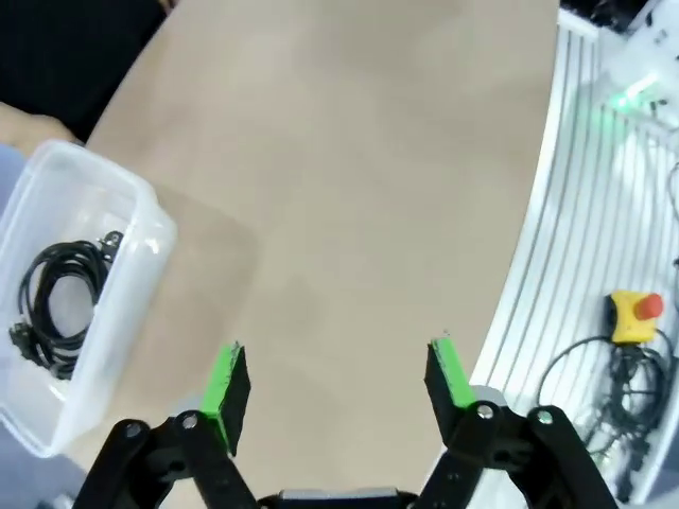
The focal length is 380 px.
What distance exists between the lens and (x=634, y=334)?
456 mm

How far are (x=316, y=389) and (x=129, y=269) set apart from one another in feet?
0.751

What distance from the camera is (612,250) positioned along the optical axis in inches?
21.43

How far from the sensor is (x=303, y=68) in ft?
1.516

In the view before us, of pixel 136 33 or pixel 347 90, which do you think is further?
pixel 136 33

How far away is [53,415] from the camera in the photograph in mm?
366

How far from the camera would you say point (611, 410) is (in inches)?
18.62

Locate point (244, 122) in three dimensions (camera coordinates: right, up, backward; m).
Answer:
(-0.118, 0.176, -0.454)

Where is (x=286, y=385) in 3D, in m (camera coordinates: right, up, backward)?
(-0.056, -0.134, -0.401)

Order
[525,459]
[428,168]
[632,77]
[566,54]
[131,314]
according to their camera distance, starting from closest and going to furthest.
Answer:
1. [525,459]
2. [131,314]
3. [428,168]
4. [632,77]
5. [566,54]

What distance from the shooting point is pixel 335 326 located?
40.9 centimetres

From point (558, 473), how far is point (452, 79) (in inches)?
19.06

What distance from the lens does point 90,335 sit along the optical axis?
12.24 inches

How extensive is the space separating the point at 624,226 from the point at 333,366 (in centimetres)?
56.2

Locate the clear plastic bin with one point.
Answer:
(142, 250)

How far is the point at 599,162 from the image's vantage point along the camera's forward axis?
0.569 metres

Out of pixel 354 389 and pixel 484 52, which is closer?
pixel 354 389

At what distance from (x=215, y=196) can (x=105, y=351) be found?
220 mm
